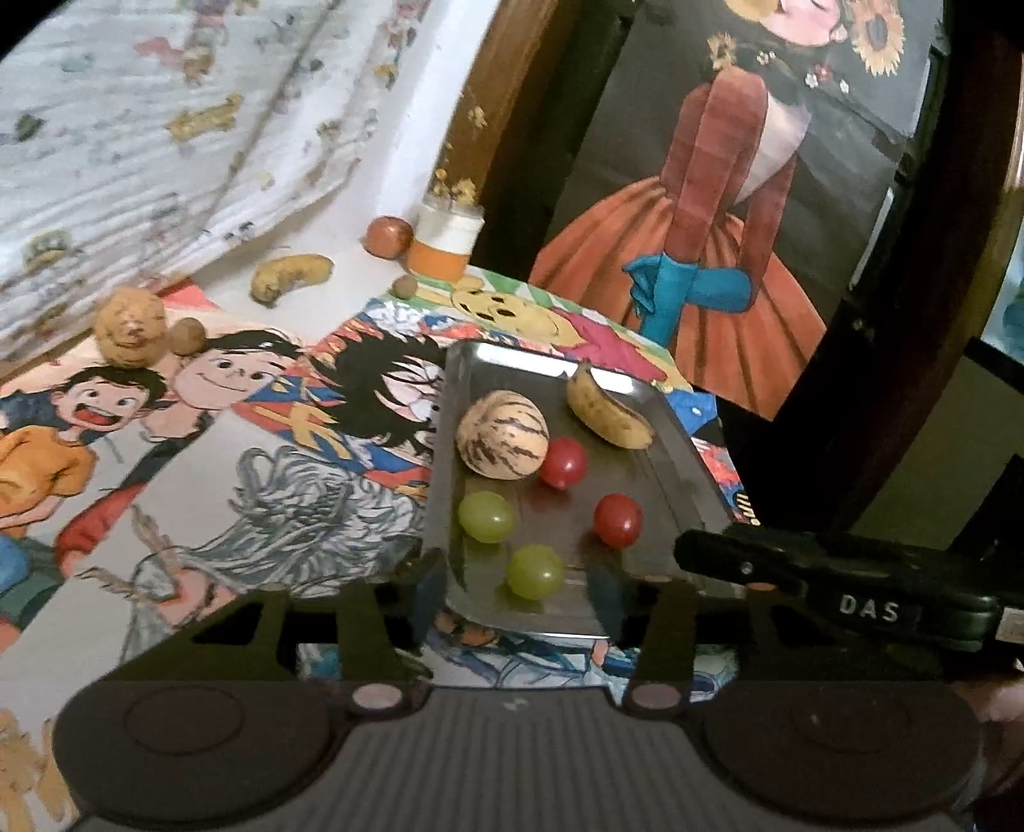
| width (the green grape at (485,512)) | 0.027 m. |
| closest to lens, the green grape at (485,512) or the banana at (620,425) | The green grape. |
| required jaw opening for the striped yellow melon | 0.051 m. |
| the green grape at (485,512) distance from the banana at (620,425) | 0.156 m. |
